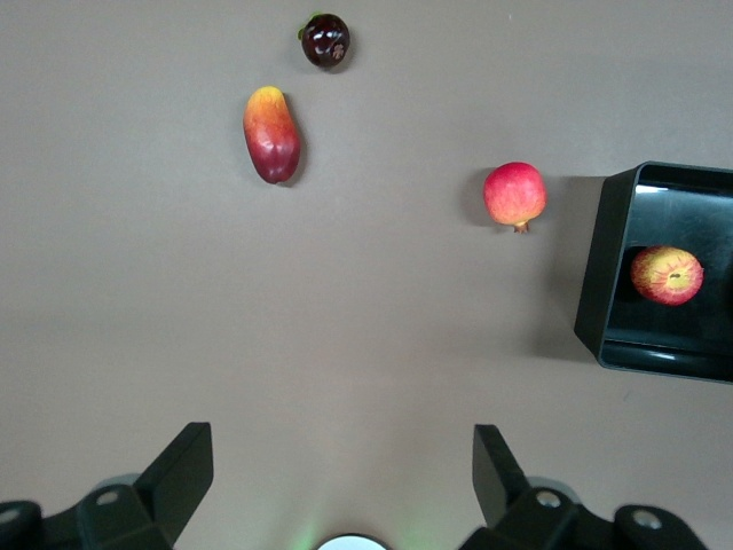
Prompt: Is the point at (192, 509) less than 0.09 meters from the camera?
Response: No.

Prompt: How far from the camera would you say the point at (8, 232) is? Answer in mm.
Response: Depth: 652 millimeters.

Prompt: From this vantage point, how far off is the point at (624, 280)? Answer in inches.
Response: Estimated at 23.6 inches.

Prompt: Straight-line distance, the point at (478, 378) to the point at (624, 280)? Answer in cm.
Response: The distance is about 24.1 centimeters.

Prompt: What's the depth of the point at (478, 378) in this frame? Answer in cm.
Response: 64.0 centimeters, roughly.

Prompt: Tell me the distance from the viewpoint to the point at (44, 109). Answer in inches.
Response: About 24.4 inches.

